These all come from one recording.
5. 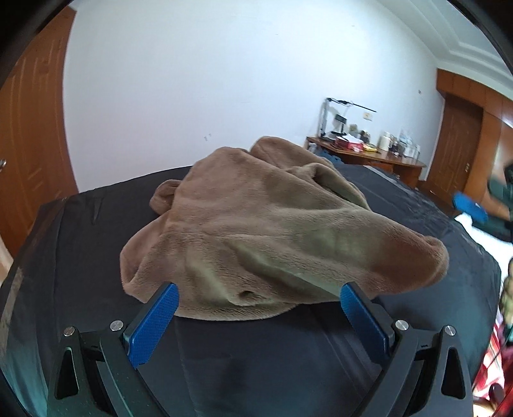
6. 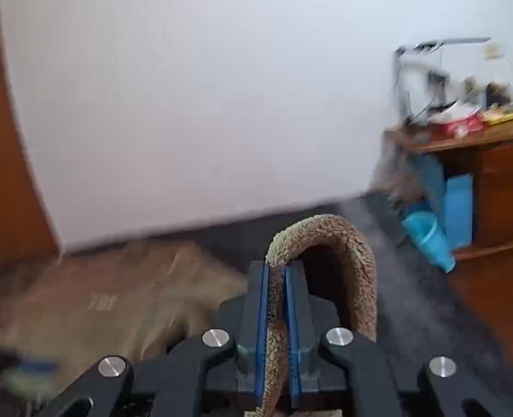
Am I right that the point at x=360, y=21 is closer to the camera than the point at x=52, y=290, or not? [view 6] no
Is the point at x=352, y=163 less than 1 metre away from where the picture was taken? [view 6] no
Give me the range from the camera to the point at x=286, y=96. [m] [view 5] 1.43 metres
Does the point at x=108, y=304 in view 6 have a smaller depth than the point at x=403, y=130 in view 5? yes
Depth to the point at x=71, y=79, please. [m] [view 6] 1.66 metres
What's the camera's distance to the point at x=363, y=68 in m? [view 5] 1.46 metres
